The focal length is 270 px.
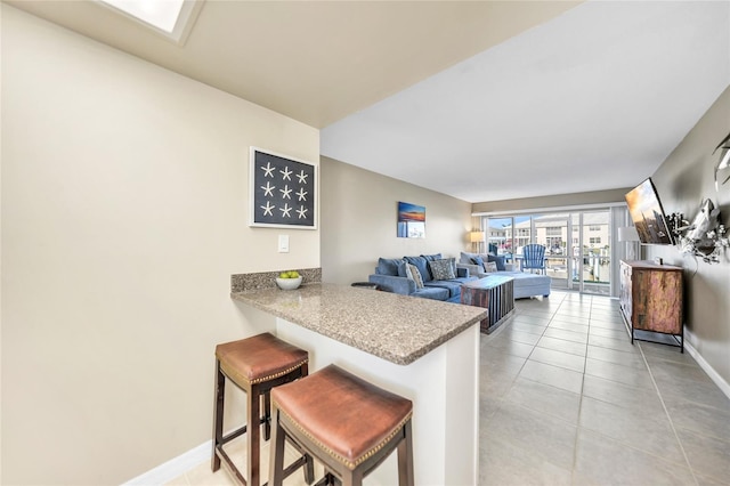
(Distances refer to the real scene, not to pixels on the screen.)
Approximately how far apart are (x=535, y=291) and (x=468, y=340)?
5.29 meters

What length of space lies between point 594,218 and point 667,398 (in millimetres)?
5443

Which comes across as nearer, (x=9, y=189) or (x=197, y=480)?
(x=9, y=189)

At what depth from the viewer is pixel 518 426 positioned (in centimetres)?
175

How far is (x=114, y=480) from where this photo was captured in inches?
49.0

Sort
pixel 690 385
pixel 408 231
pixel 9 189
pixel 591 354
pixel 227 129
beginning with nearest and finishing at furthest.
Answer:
pixel 9 189
pixel 227 129
pixel 690 385
pixel 591 354
pixel 408 231

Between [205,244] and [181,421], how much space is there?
0.95m

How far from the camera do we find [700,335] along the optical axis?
2555 mm

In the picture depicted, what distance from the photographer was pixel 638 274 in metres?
3.06

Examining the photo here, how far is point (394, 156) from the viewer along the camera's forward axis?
369cm

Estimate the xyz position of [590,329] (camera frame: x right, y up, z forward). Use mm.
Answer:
(3083, -1179, 3654)

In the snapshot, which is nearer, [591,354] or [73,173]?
[73,173]

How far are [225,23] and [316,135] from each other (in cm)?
97

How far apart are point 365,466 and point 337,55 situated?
1.66 m

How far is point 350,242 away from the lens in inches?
164

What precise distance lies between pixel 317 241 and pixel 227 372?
1029 mm

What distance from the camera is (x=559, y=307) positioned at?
4879 mm

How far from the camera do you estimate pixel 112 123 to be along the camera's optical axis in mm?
1228

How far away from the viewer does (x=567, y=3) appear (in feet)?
3.29

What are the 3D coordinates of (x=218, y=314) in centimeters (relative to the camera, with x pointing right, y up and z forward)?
(-86, -42, 156)

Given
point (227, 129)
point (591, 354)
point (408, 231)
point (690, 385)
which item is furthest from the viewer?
point (408, 231)

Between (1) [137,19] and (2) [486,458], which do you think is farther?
(2) [486,458]

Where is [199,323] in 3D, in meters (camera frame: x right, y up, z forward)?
(-0.93, -0.45, 1.49)
